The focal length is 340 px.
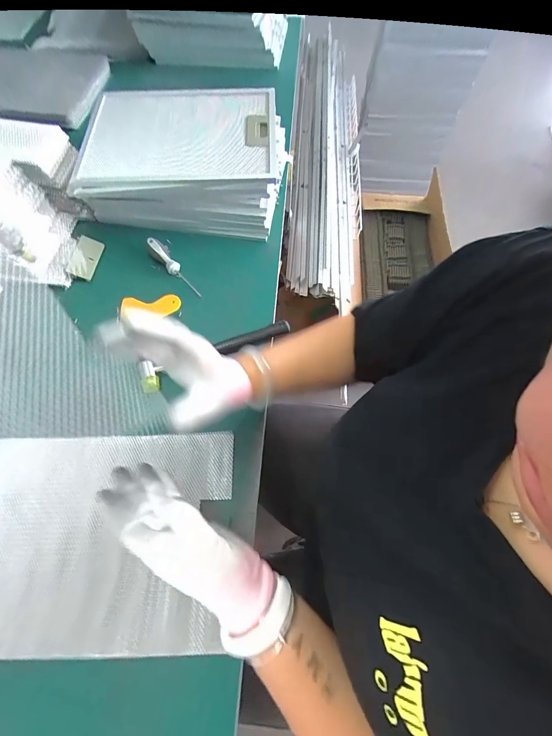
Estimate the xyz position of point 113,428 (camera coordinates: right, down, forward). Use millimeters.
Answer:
(-282, 106, 594)

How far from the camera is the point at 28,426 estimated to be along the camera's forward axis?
59.6cm

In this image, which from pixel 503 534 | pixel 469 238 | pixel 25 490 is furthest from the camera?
pixel 469 238

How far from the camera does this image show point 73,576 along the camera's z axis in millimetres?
421

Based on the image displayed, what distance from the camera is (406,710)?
21.0cm

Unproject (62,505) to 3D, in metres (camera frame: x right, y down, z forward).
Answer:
(-0.284, 0.184, 0.455)

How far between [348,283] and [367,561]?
894mm

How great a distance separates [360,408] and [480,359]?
14.4cm

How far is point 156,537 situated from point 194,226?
1.771 feet

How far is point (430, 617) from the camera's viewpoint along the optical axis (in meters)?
0.21

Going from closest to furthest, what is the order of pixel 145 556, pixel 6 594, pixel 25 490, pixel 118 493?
pixel 145 556 < pixel 118 493 < pixel 6 594 < pixel 25 490

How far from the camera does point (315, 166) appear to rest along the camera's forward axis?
99.9 centimetres

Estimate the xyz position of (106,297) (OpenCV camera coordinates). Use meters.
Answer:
(-0.316, -0.132, 0.636)

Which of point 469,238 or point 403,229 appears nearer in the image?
point 403,229

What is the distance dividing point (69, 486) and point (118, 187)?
18.65 inches

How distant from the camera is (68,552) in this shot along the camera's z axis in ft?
1.42

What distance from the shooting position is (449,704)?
193mm

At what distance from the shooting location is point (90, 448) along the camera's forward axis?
1.563ft

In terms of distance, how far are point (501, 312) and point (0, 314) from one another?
0.71 meters

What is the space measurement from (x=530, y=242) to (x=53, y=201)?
0.74 metres

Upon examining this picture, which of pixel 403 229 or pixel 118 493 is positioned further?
pixel 403 229

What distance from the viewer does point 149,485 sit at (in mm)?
344

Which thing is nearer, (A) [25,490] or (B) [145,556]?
(B) [145,556]
